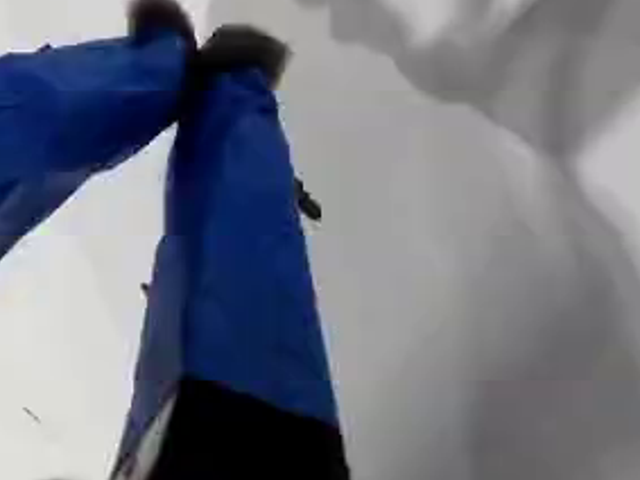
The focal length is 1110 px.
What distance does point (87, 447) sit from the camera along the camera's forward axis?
226 mm

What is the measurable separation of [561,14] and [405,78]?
0.03 metres

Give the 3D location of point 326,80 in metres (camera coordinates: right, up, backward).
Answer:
(0.001, 0.025, -0.173)

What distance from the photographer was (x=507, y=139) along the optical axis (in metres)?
0.16

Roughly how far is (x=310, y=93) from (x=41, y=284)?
8.0cm

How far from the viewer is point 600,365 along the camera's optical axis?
0.527 feet

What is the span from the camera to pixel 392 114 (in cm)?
16.8

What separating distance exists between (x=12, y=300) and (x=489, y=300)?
108mm

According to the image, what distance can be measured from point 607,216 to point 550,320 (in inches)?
0.68

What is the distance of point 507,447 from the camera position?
0.559 ft

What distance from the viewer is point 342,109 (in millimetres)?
172

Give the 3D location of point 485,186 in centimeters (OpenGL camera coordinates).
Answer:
(2.4, 0.8, -16.3)

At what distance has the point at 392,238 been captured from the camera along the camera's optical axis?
173 millimetres

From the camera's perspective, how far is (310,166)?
0.18 meters

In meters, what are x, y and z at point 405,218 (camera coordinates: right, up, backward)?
(0.013, 0.003, -0.171)

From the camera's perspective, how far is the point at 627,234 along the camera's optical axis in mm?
155

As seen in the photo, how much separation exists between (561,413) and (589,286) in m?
0.02
